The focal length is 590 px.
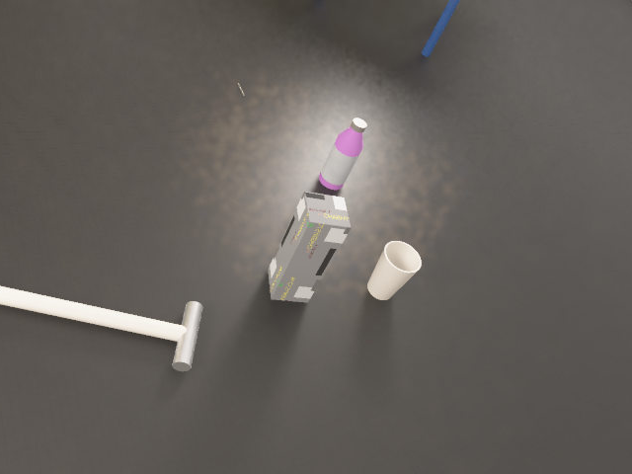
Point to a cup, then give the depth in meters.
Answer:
(390, 275), 1.046 meters

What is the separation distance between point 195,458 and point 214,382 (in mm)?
117

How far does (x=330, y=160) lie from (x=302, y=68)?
0.437m

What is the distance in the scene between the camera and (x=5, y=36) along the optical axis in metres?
1.231

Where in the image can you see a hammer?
(104, 317)

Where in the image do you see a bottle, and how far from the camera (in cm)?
(343, 155), 120.5 cm

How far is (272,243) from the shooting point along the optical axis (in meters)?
1.107

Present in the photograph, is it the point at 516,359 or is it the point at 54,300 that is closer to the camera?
the point at 54,300

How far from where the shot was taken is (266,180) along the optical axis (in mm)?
1217

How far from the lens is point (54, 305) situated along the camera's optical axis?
848 millimetres

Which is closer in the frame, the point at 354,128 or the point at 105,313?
the point at 105,313

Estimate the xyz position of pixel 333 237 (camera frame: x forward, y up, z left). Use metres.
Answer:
(0.914, -0.001, -0.027)

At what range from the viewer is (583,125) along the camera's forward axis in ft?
6.359

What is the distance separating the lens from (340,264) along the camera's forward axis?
1.133 metres

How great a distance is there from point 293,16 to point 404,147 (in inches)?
22.56

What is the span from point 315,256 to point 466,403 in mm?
375

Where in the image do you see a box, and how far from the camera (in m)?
(308, 247), 0.924 m

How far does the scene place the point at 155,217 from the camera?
105.0 centimetres

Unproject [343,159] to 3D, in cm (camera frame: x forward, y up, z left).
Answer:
(121.1, 16.0, -5.6)

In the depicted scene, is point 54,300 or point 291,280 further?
point 291,280

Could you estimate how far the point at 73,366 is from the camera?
0.824 meters
